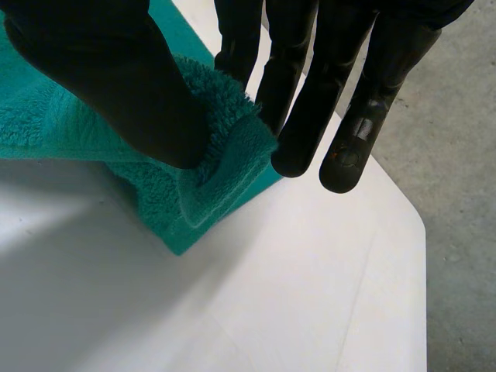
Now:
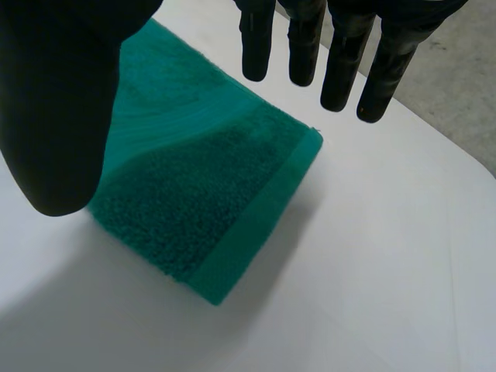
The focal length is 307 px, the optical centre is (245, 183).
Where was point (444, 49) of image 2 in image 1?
[406, 106]
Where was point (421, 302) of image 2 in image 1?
[316, 336]
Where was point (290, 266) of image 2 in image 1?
[213, 297]
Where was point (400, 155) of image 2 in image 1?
[342, 199]
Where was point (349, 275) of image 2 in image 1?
[262, 308]
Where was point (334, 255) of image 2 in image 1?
[254, 290]
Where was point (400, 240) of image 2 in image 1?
[316, 281]
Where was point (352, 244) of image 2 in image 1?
[272, 281]
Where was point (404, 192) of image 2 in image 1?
[334, 236]
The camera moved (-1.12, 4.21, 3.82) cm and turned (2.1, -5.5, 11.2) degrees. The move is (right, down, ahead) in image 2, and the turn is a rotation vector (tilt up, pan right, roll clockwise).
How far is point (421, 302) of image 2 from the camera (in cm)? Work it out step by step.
In image 1: (316, 336)
Lens distortion: small
Corrected for the turn = (316, 336) rotated by (-2.1, 5.5, -11.2) degrees = (381, 335)
Parallax in x = 381 - 421 = -40 px
Pixels from centre = 381 - 245 = 136 px
Depth = (focal length * move right - pixels from centre * move ahead) / parallax = (307 * (-1.12) - 136 * 3.82) / (-40) = (-343.84 - 519.52) / (-40) = -863.36 / (-40) = 21.6 cm
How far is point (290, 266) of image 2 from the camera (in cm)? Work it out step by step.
In image 1: (213, 297)
Lens distortion: small
Corrected for the turn = (213, 297) rotated by (-2.1, 5.5, -11.2) degrees = (266, 311)
Parallax in y = 311 - 266 = 45 px
Pixels from centre = 311 - 183 = 128 px
Depth = (focal length * move down - pixels from centre * move ahead) / parallax = (307 * 4.21 - 128 * 3.82) / 45 = (1292.47 - 488.96) / 45 = 803.51 / 45 = 17.9 cm
